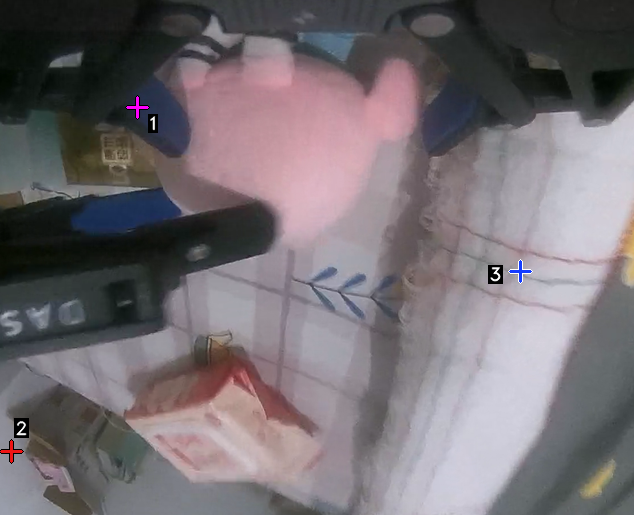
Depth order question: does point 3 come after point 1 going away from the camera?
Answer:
yes
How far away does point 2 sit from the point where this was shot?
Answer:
It's about 127.6 centimetres away.
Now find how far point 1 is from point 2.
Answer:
It's about 187.1 centimetres.
